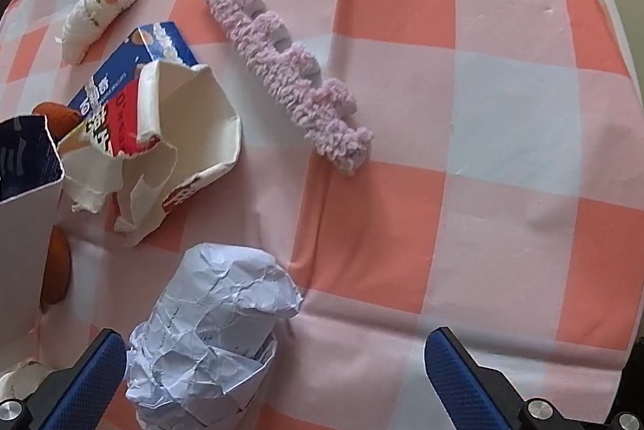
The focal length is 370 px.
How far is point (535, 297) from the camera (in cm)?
11.4
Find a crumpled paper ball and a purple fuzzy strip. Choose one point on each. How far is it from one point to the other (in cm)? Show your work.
Crumpled paper ball: pixel (212, 350), depth ≈ 12.0 cm
Purple fuzzy strip: pixel (284, 68), depth ≈ 14.9 cm
Difference in the image plane ≈ 11.3 cm
Depth difference = 14.9 - 12.0 = 2.9 cm
Total distance = √(difference in the image plane² + depth difference²) = √(11.3² + 2.9²) = 11.7 cm
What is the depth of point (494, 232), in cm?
12.4
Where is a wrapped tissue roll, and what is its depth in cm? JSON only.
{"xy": [104, 8], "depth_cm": 20.2}
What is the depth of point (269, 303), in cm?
13.0
